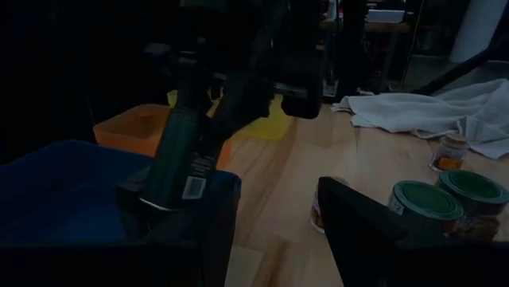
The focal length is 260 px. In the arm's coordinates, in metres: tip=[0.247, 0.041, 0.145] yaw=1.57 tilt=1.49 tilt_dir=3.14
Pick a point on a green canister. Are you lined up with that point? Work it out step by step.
Green canister: pixel (176, 163)
Going straight down, the gripper lands: below the picture
Offset right in the picture: about -0.072 m
Offset up in the picture: about 0.090 m
Picture right, in the arm's axes = (cos(yaw), sin(yaw)) = (cos(1.57), sin(1.57)) = (0.001, 1.000)
Picture up, in the arm's axes = (-sin(yaw), cos(yaw)) = (-1.000, 0.001)
Move = offset right * picture right + offset up * picture up = -0.072 * (0.001, 1.000) + 0.090 * (-1.000, 0.001) = (-0.090, -0.072) m
Goal = tip + move = (0.247, 0.041) + (-0.090, -0.072) = (0.157, -0.031) m
Length of the move = sqrt((-0.090)^2 + (-0.072)^2) = 0.115 m
Lined up (within 0.02 m)? 0.115 >= 0.02, so no
